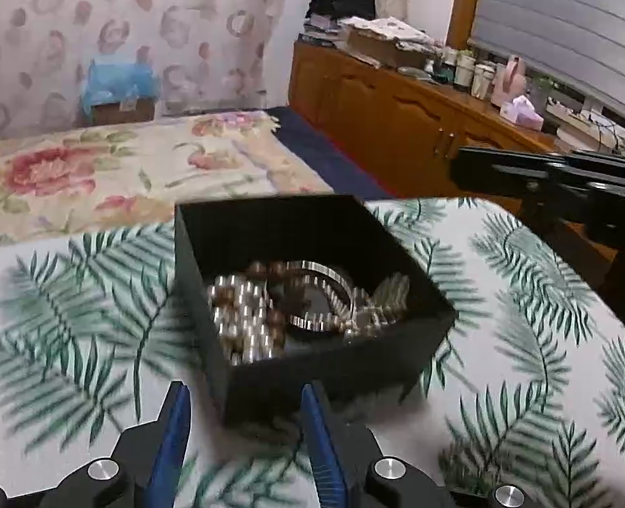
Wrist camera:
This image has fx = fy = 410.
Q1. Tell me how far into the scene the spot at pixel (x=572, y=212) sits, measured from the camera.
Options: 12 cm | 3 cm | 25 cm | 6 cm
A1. 12 cm

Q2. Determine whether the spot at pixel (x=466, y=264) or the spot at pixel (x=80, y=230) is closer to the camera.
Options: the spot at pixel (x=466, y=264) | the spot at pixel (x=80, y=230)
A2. the spot at pixel (x=466, y=264)

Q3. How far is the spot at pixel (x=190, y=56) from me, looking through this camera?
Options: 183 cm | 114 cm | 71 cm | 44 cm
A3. 183 cm

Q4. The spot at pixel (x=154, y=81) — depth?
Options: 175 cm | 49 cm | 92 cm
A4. 175 cm

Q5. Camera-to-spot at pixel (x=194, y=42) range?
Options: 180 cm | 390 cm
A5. 180 cm

